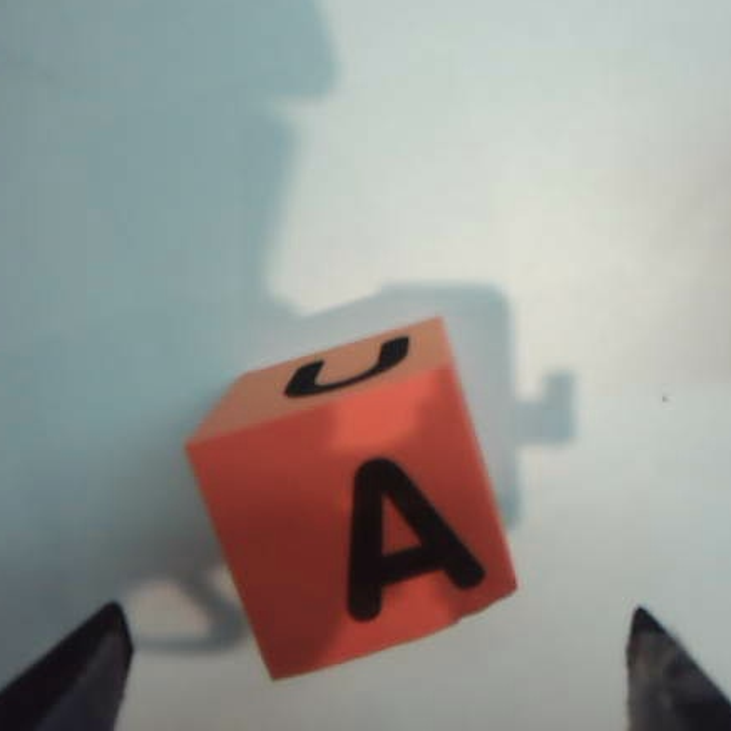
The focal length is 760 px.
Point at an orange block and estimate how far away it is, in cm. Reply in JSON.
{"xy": [348, 495], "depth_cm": 14.4}
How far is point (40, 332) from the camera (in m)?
0.187
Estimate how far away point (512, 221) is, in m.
0.186
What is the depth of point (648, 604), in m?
0.208
